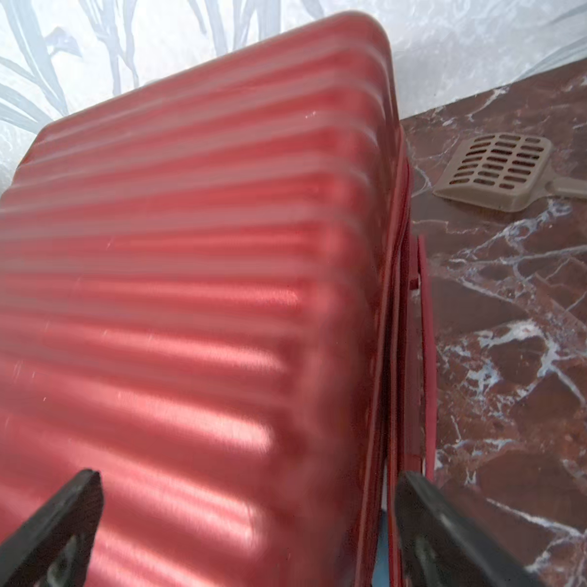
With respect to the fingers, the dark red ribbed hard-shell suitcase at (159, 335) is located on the left.
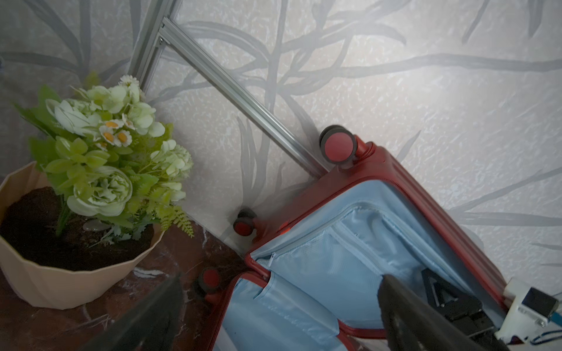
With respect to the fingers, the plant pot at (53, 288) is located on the left.
